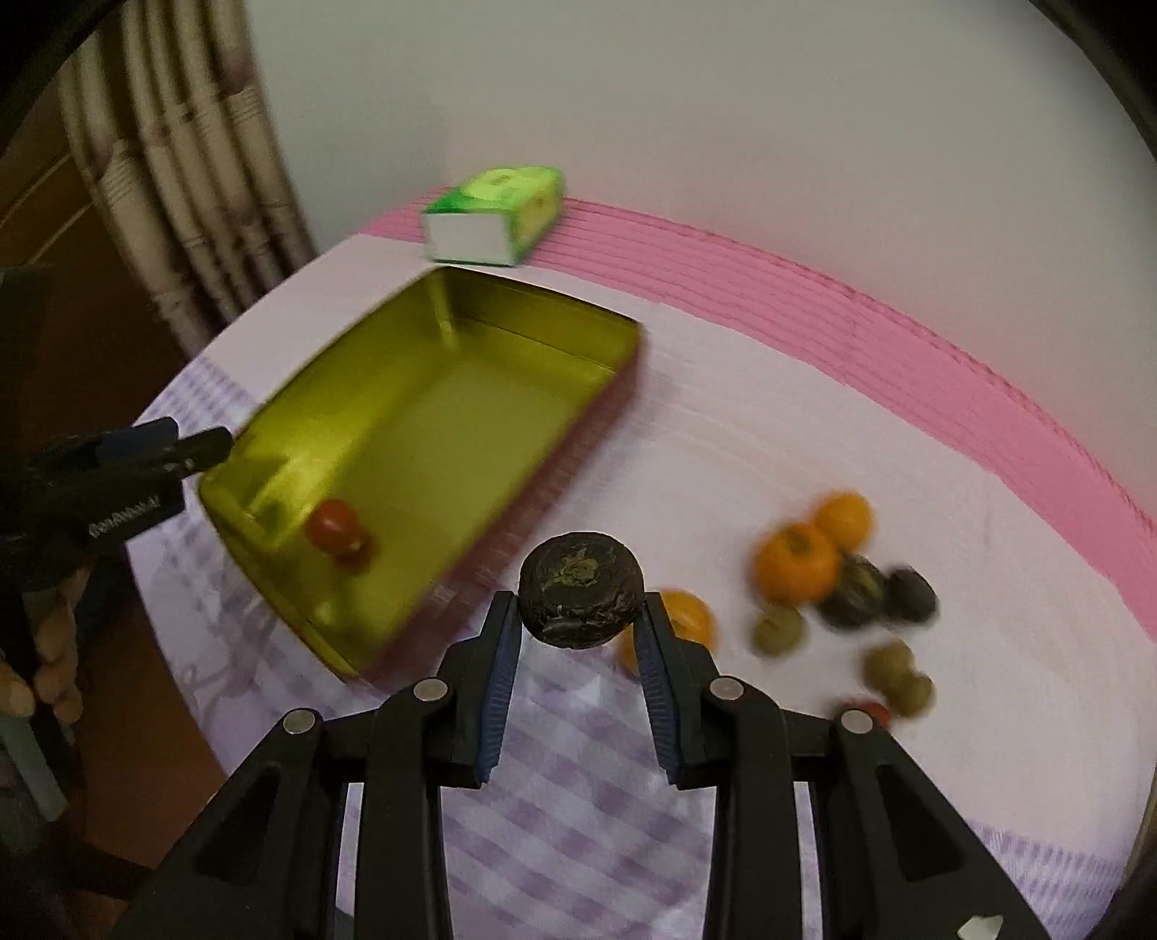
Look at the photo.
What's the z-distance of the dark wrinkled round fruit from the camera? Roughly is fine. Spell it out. Four inches
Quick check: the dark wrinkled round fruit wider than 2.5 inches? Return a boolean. False
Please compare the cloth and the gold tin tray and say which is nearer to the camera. The cloth
